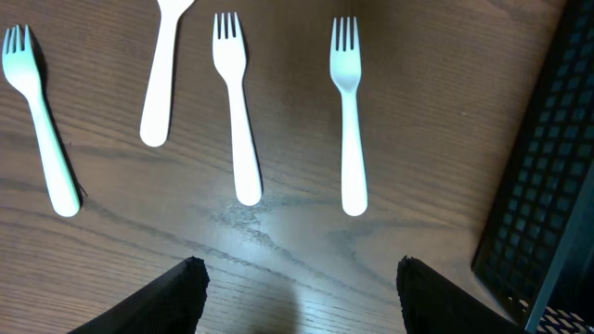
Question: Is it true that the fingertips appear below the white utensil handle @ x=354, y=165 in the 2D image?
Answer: Yes.

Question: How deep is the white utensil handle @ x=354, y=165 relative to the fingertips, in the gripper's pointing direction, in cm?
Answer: In the gripper's forward direction, the gap from the tips to the white utensil handle @ x=354, y=165 measures 16.3 centimeters.

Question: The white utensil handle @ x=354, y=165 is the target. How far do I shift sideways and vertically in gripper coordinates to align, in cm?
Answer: To center the white utensil handle @ x=354, y=165 on the tool axis, the gripper moves 4.7 centimeters to the right and 4.0 centimeters down.

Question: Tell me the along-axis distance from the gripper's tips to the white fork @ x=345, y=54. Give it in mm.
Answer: In the pointing direction, the distance still to close between the jaws and the white fork @ x=345, y=54 is 188 millimeters.

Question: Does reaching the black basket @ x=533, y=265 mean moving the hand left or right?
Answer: For alignment with the black basket @ x=533, y=265, the direction of travel is right.

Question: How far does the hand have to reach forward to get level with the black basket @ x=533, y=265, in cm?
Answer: Projected onto the approach axis, the distance from the fingertips to the black basket @ x=533, y=265 comes to 8.4 centimeters.

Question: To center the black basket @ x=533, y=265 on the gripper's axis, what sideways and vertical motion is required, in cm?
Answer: In the gripper's own frame, pointing the fingers straight at the black basket @ x=533, y=265 calls for a shift of 16.1 centimeters to the right and 7.9 centimeters down.

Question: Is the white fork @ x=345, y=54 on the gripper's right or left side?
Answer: For alignment with the white fork @ x=345, y=54, the direction of travel is right.

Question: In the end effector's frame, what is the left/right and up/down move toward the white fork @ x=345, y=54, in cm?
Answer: The alignment correction needed for the white fork @ x=345, y=54 in the gripper frame is 3.8 centimeters to the right and 4.7 centimeters up.

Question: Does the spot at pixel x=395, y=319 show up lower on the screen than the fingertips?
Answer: Yes.

